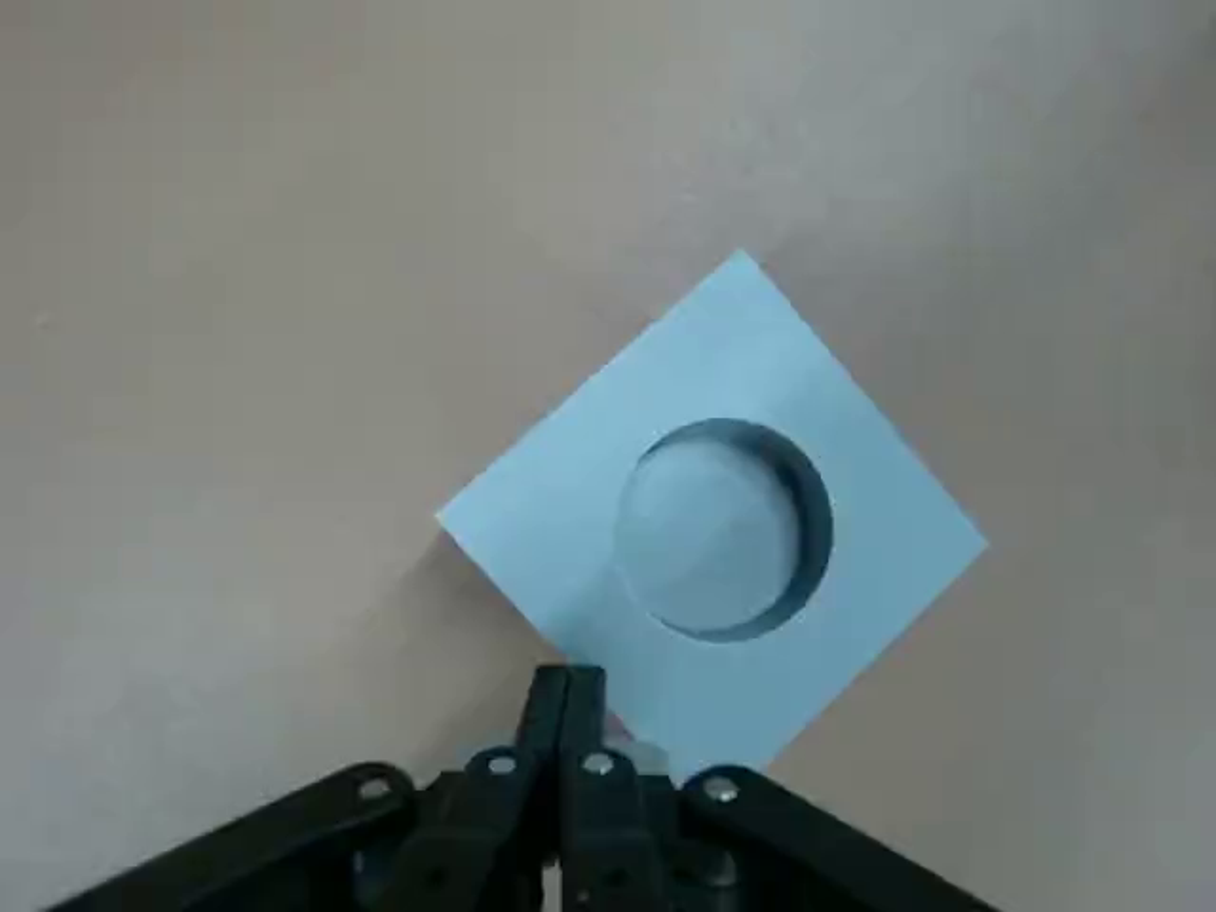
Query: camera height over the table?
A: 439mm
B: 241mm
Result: B
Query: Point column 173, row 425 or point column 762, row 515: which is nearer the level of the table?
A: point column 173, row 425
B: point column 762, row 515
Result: A
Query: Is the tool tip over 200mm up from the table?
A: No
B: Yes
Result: A
